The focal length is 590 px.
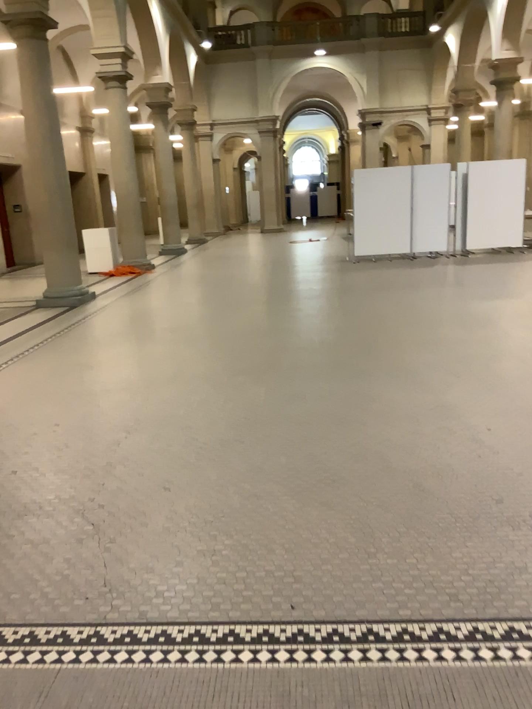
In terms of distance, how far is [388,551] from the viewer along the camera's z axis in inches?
101

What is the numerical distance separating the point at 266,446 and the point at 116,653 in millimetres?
1798

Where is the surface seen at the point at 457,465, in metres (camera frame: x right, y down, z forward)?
(1.08, 0.67, 3.32)

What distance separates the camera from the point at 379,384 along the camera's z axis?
470 centimetres

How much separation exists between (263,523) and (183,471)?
783mm

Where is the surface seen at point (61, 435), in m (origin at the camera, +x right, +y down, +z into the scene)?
(-1.42, 0.61, 4.11)

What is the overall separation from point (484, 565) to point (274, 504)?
3.41 feet

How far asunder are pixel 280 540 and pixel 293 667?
0.78m

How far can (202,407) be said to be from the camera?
448 cm

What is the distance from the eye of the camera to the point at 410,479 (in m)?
3.19

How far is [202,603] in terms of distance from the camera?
2.29 meters

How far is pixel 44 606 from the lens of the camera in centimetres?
234

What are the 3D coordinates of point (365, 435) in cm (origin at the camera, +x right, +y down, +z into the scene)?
(65, 57, 380)

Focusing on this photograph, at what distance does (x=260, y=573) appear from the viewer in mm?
2461

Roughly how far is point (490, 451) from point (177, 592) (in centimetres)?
203

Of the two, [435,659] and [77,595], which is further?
[77,595]

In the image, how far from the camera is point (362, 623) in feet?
6.95

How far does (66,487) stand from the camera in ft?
10.9

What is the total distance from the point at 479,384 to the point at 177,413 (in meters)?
2.31
